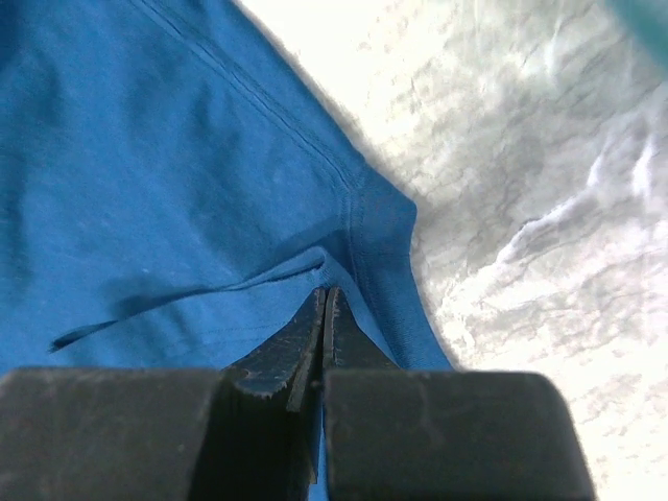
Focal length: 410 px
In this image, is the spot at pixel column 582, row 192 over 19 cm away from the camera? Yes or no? No.
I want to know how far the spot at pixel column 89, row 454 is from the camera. Roughly 3.0 cm.
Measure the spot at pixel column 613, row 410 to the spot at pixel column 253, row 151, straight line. approx 19.1 cm
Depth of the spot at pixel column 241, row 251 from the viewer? I'd estimate 17.1 cm.
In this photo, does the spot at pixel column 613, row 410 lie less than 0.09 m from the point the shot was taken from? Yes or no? No.
